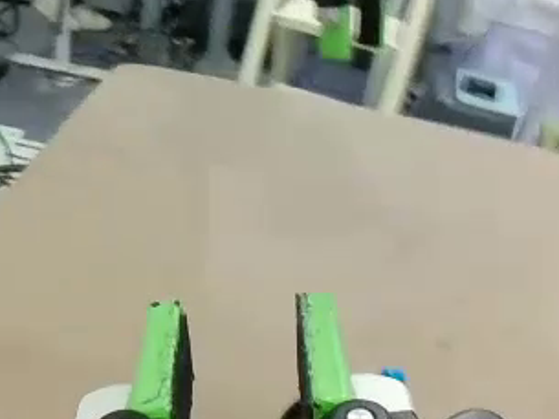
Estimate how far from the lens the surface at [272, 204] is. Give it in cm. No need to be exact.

It's 62cm away.

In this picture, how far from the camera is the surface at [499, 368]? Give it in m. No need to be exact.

0.50m.

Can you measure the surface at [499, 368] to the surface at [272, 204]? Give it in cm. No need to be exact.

About 25cm apart.

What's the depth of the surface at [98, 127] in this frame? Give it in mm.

Close to 684mm.

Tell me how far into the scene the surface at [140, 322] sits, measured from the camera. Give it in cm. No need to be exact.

Close to 48cm.

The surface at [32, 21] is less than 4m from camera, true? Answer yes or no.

yes

